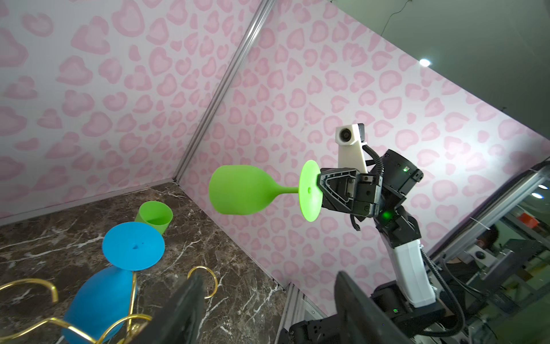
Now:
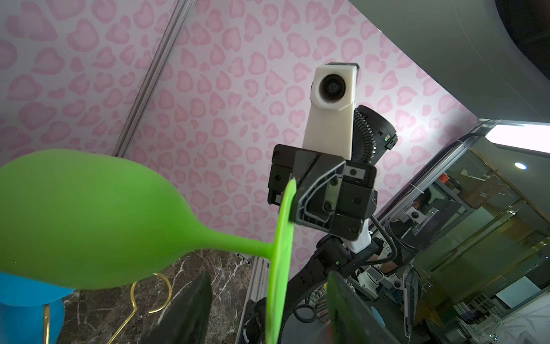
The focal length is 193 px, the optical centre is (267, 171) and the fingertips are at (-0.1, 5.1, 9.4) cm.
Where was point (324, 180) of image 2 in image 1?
[340, 174]
